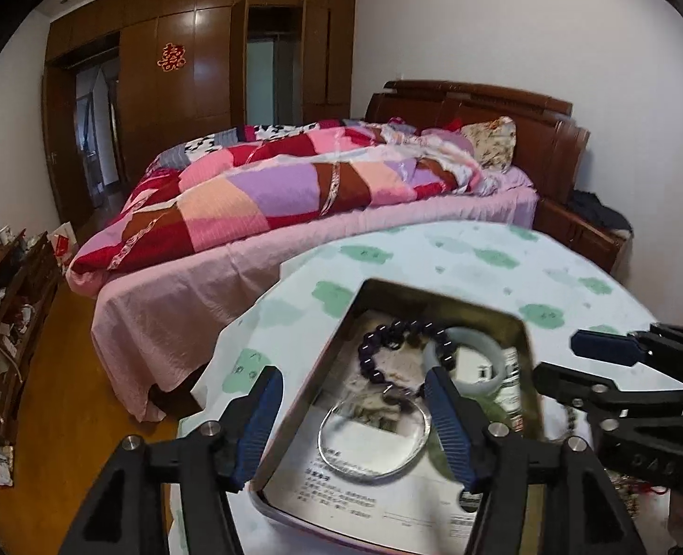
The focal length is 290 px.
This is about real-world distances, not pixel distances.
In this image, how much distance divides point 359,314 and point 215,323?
0.561 meters

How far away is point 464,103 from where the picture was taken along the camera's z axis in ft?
5.343

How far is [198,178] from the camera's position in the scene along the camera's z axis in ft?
2.713

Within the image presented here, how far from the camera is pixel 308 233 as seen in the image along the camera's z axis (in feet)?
2.514

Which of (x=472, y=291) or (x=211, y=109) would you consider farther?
(x=211, y=109)

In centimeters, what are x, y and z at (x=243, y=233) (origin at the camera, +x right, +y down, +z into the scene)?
(-25.0, -11.6, 70.5)

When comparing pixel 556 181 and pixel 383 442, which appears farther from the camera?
pixel 556 181

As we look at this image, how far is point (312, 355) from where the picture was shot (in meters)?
0.223

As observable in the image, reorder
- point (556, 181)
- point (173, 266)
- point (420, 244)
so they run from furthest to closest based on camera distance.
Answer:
point (556, 181) → point (173, 266) → point (420, 244)

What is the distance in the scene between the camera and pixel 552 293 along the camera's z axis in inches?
11.94

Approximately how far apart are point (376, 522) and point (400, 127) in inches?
86.65

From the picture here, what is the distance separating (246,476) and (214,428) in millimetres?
17

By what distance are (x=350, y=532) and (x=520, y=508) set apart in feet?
0.368

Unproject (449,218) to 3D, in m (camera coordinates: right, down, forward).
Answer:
(0.383, -0.218, 0.972)

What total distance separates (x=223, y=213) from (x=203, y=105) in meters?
2.533

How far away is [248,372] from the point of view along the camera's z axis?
0.206 m

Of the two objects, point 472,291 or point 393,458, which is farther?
point 472,291

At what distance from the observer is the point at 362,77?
107.15 inches

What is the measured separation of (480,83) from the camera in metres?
1.576

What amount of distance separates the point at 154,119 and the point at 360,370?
10.257ft

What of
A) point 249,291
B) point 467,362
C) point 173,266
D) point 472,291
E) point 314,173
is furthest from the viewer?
point 314,173

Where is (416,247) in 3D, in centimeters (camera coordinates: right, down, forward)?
(10.1, -4.0, 37.8)

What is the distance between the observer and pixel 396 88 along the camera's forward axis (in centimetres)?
219.3
